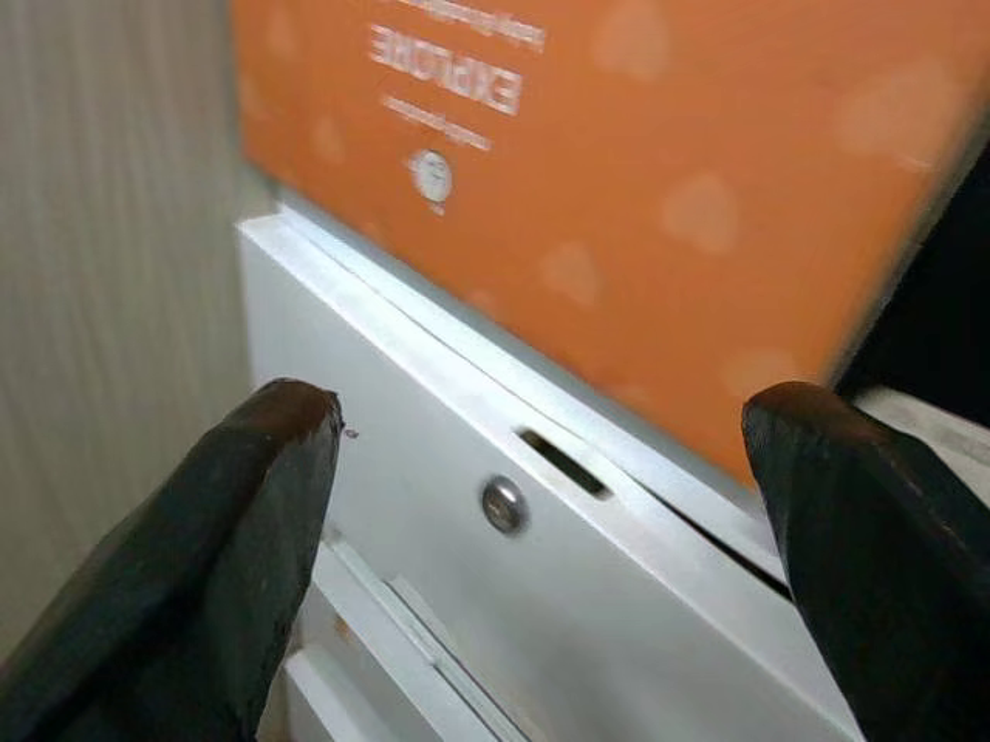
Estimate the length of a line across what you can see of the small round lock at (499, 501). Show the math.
Real size: about 2.0 cm
Opposite edges: (483, 485), (524, 526)
Size in the image = sqrt((524 - 483)^2 + (526 - 485)^2) = 58 px
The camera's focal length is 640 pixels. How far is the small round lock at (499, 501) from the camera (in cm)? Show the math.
Distance = focal length * real size / size in the image = 640 * 2.0 / 58 = 22.1 cm
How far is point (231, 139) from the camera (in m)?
0.29
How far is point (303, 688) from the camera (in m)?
0.50
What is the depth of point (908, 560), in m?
0.06
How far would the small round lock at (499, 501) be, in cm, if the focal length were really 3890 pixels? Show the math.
Distance = focal length * real size / size in the image = 3890 * 2.0 / 58 = 134.1 cm
